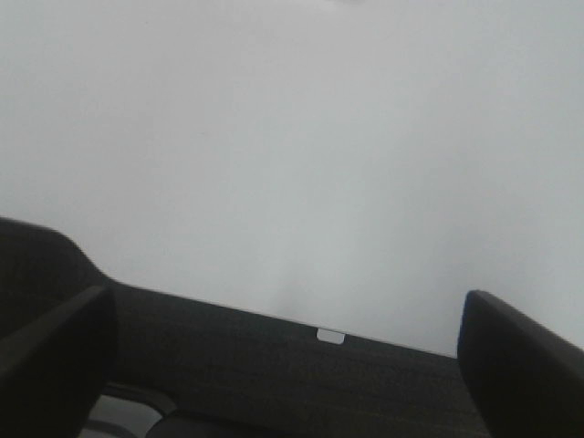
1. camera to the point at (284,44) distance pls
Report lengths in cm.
35.4
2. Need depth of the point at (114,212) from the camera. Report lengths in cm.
30.9
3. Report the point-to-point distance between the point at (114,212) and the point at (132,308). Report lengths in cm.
6.6
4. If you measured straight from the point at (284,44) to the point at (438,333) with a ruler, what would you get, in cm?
24.0
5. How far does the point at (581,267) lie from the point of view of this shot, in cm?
33.5
